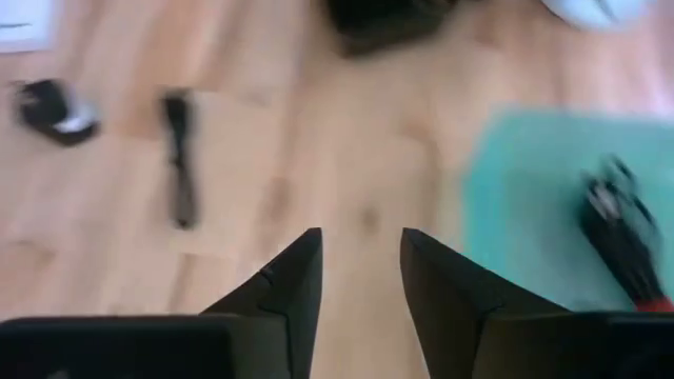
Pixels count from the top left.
The green bin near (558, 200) — left of the gripper or not? Reply YES or NO.
NO

is the dark cube on the gripper's right side
Reply YES or NO.
NO

What forward distance along the gripper's pointing direction separates the fingertips from the thin black clip?
about 6.0 in

Estimate how far from the lens the green bin is.
about 9.7 in

How much higher or lower than the tool line is the dark cube, as seen by the wrist camera?
up: 1.0 in

Could you work out how far sideways the hand needs to shift to line up with the thin black clip?
left: 5.0 in

